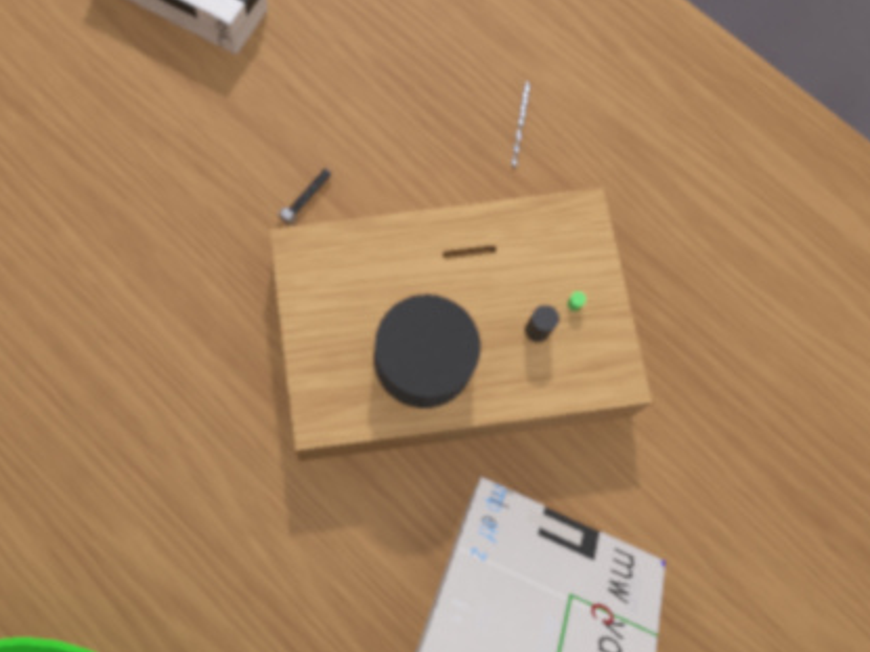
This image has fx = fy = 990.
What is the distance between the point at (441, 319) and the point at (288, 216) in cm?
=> approximately 12 cm
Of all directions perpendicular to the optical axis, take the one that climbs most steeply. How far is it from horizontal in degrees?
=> approximately 17 deg
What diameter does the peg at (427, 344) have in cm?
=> approximately 5 cm
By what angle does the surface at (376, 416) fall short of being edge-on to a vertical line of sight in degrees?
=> approximately 90 deg
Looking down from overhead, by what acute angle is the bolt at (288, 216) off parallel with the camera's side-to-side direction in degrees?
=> approximately 52 deg
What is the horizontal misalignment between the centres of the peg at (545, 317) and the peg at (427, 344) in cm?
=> approximately 6 cm
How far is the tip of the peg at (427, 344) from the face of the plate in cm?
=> approximately 3 cm
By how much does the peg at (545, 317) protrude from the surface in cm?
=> approximately 2 cm
